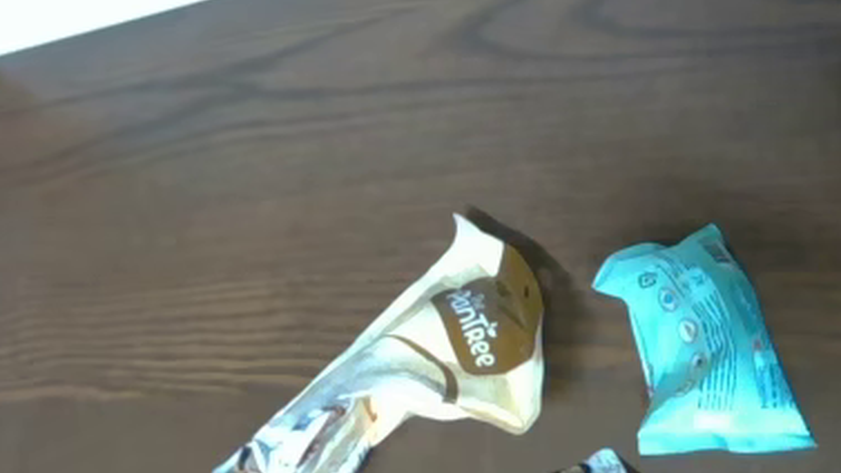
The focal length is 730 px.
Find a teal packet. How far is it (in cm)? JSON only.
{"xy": [721, 398], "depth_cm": 33.5}
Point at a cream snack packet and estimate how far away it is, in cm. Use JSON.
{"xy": [440, 362], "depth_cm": 37.8}
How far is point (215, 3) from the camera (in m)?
0.618
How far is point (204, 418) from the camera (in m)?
0.480
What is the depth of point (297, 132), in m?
0.534
